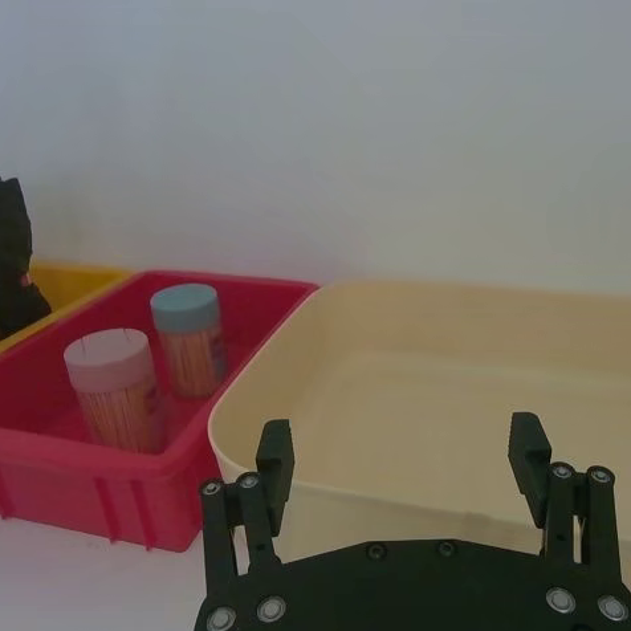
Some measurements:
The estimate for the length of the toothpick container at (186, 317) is 9.0 cm.
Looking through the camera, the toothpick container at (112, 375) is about 32.3 cm away.
